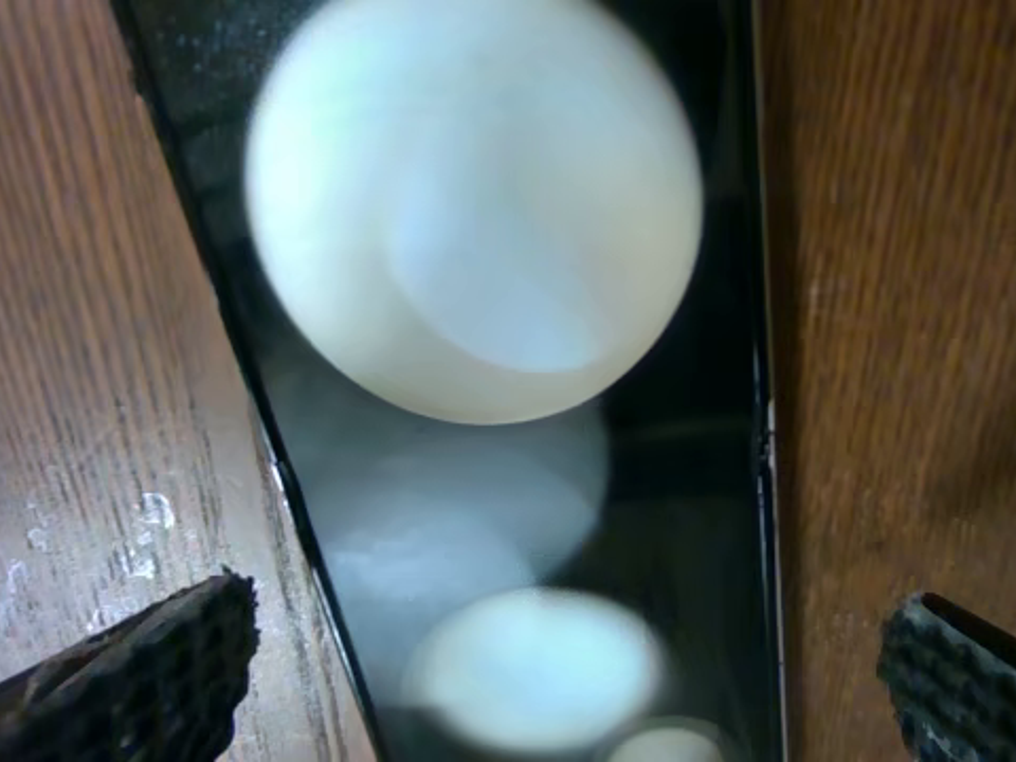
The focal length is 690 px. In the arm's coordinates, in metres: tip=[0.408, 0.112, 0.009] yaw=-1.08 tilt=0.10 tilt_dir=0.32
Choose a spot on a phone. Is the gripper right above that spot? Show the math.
Phone: pixel (597, 504)
Spot straight below the gripper: (576, 567)
Offset right in the picture ≈ 0.003 m
Offset up in the picture ≈ 0.011 m
Picture right, in the arm's axes = (cos(yaw), sin(yaw)) = (cos(-1.08), sin(-1.08)) = (0.471, -0.882)
Picture up, in the arm's axes = (-sin(yaw), cos(yaw)) = (0.882, 0.471)
Move = offset right × picture right + offset up × picture up = 0.003 × (0.471, -0.882) + 0.011 × (0.882, 0.471) = (0.011, 0.003) m
New position = tip + move = (0.408, 0.112) + (0.011, 0.003) = (0.419, 0.115) m
Length of the move = √(0.011² + 0.003²) = 0.011 m
Lined up (within 0.02 m)? 0.011 < 0.02, so yes
